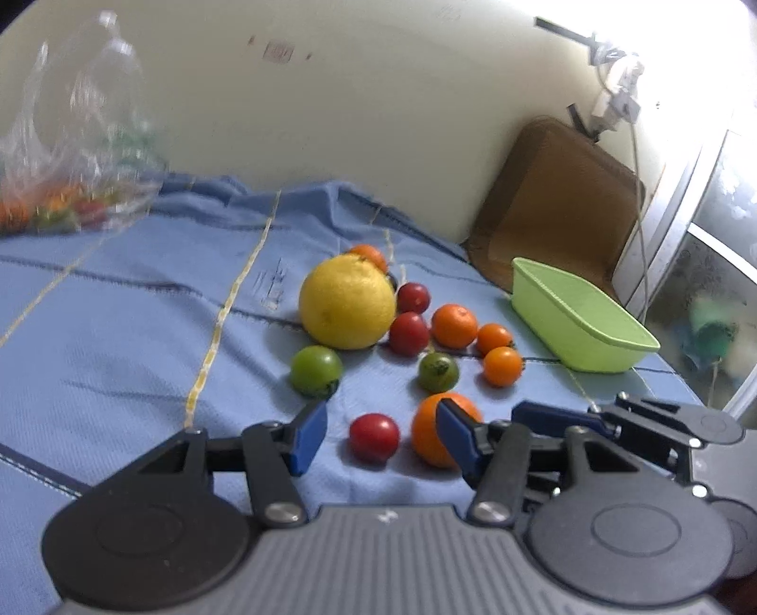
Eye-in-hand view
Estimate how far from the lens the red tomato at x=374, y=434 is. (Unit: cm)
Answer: about 16.8 cm
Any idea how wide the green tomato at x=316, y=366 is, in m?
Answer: about 0.028 m
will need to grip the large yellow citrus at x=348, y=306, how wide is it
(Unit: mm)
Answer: about 63 mm
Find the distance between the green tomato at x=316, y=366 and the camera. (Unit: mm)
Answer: about 189 mm
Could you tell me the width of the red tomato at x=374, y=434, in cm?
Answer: about 2.6 cm
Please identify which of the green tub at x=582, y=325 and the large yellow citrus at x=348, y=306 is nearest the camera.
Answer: the large yellow citrus
